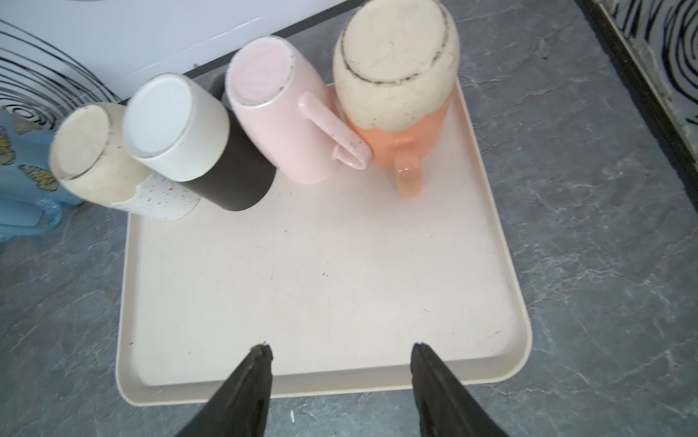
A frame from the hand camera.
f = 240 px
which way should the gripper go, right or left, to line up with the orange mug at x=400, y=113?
right
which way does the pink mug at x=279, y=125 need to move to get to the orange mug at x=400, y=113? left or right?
right
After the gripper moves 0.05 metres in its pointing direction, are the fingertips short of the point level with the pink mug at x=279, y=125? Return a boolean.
true
